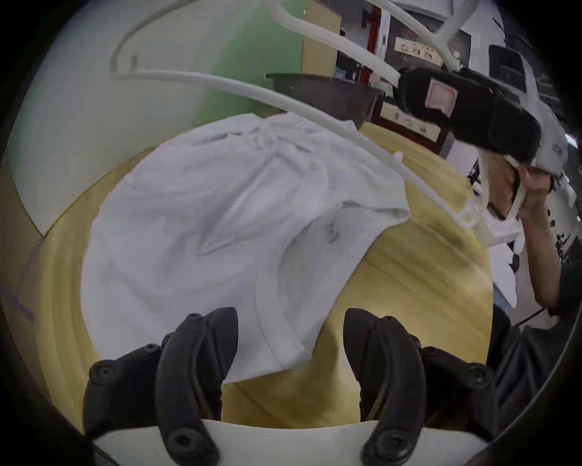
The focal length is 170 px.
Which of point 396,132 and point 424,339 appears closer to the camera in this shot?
point 424,339

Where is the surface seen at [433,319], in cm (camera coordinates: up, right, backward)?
(-8.2, 13.6, -11.4)

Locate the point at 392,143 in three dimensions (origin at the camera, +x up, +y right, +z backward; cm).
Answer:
(26.8, 30.1, -41.4)

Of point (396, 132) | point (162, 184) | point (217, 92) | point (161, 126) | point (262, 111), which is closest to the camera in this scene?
point (162, 184)

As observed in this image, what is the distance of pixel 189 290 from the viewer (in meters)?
0.136

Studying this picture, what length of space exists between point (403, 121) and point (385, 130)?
2.277 feet

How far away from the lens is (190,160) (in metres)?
0.266

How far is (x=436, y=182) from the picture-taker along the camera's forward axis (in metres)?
0.280

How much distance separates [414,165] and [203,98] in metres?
0.628

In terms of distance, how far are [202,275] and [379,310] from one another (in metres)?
0.163

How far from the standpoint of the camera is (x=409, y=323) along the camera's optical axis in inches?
4.59

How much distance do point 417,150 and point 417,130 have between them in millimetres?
774

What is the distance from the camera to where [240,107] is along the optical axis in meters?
0.500

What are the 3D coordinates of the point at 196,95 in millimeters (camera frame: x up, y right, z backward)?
(421, -288, -363)

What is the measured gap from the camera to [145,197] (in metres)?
0.199

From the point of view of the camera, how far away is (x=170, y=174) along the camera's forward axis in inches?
9.49

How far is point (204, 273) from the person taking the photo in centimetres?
14.9

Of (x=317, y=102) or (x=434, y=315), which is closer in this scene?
(x=434, y=315)

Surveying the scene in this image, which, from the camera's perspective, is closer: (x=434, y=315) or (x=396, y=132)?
(x=434, y=315)

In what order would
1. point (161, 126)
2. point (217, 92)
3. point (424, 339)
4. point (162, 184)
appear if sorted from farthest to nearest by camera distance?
point (217, 92), point (161, 126), point (162, 184), point (424, 339)

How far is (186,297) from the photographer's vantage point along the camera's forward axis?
13.2 centimetres

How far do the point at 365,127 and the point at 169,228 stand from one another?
635mm

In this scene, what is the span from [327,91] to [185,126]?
0.425 meters
